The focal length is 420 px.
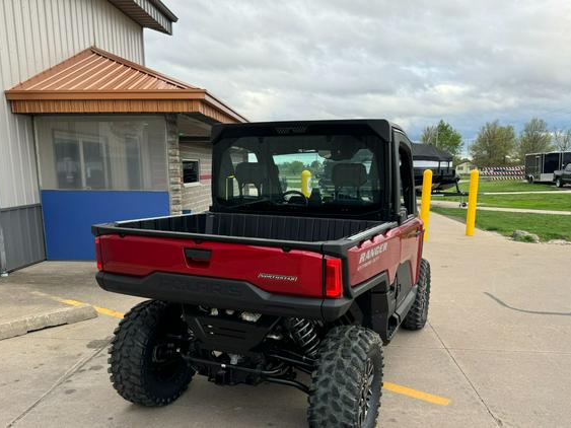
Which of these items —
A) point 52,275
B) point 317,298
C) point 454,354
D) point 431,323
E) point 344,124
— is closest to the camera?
point 317,298

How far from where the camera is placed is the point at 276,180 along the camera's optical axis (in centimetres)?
369

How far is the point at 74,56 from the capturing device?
8.71m

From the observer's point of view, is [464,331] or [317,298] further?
[464,331]

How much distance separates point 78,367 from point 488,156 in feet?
208

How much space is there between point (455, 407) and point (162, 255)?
2412 millimetres

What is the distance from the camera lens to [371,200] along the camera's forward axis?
3364 mm

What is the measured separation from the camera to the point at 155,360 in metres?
3.05

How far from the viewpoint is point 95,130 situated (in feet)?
24.4

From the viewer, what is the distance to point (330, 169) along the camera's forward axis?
348cm

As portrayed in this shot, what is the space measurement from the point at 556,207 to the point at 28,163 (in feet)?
62.4

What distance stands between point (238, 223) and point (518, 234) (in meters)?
9.18

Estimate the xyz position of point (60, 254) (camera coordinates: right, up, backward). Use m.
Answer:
(-4.06, -0.72, -7.64)

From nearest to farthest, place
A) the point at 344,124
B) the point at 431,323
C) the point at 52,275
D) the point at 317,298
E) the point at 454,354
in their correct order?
the point at 317,298, the point at 344,124, the point at 454,354, the point at 431,323, the point at 52,275

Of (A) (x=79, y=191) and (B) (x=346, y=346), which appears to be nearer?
(B) (x=346, y=346)

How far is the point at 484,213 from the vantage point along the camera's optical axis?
15.8m

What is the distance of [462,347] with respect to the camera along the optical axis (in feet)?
14.0

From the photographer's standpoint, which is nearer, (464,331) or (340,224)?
(340,224)

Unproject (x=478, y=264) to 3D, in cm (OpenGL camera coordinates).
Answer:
(364, -95, -798)

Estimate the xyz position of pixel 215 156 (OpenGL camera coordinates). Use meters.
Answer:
(-0.63, 0.51, -3.78)

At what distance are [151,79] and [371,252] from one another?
6.45m

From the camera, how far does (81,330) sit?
4.58 metres

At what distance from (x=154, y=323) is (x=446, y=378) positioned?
2459 millimetres
